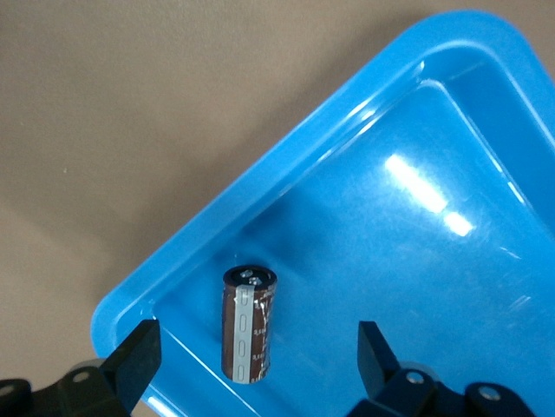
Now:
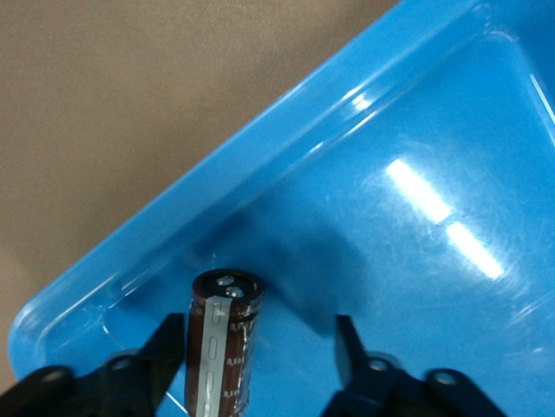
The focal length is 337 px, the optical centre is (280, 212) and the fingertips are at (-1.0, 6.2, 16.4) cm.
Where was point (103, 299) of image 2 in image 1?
[153, 294]
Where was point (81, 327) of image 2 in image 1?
[137, 316]
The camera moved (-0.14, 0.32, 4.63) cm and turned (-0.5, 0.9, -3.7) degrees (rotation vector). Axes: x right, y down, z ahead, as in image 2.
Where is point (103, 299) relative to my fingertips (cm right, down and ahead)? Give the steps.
In image 1: (153, 294)
Lens distortion: small
Without the rotation = (153, 294) rotated by (0.5, -0.9, 3.7) degrees = (142, 283)
Parallax in x = 142 − 103 = 39 px
Pixels from centre = 142 − 280 = -138 px
Depth = (focal length × move right − pixels from centre × move ahead) ÷ parallax = (337 × (-0.14) − (-138) × 4.63) ÷ 39 = (-47.18 − (-638.94)) ÷ 39 = 591.76 ÷ 39 = 15.2 cm
Right of the camera = (x − centre x) × depth ÷ focal length = (103 − 280) × 15.2 ÷ 337 = -8.0 cm
Down from the camera = (y − centre y) × depth ÷ focal length = (299 − 212) × 15.2 ÷ 337 = 3.9 cm
Offset = (right, down, depth) − fingertips = (-8.0, 3.9, 15.2) − (-1.0, 6.2, 16.4) = (-7.0, -2.3, -1.2) cm
Would closing now pinch that exact spot? no
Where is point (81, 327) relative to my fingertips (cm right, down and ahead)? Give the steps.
In image 1: (137, 316)
Lens distortion: small
Without the rotation = (137, 316) rotated by (0.5, -0.9, 3.7) degrees = (125, 304)
Parallax in x = 125 − 81 = 44 px
Pixels from centre = 125 − 280 = -155 px
Depth = (focal length × move right − pixels from centre × move ahead) ÷ parallax = (337 × (-0.14) − (-155) × 4.63) ÷ 44 = (-47.18 − (-717.65)) ÷ 44 = 670.47 ÷ 44 = 15.2 cm
Right of the camera = (x − centre x) × depth ÷ focal length = (81 − 280) × 15.2 ÷ 337 = -9.0 cm
Down from the camera = (y − centre y) × depth ÷ focal length = (327 − 212) × 15.2 ÷ 337 = 5.2 cm
Offset = (right, down, depth) − fingertips = (-9.0, 5.2, 15.2) − (-1.0, 6.2, 16.4) = (-8.0, -1.0, -1.2) cm
Would closing now pinch that exact spot? no
